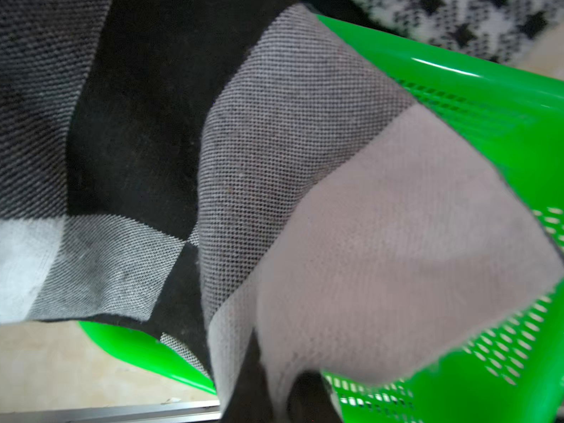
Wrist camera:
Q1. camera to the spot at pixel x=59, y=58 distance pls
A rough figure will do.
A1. Approximately 0.09 m.

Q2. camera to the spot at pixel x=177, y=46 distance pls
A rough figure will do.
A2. Approximately 0.11 m.

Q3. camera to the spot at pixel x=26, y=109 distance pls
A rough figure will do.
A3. Approximately 0.09 m.

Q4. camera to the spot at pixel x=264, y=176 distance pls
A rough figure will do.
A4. Approximately 0.10 m.

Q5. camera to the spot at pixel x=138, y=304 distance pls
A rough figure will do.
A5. Approximately 0.15 m.

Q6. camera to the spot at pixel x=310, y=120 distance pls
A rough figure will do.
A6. Approximately 0.11 m.

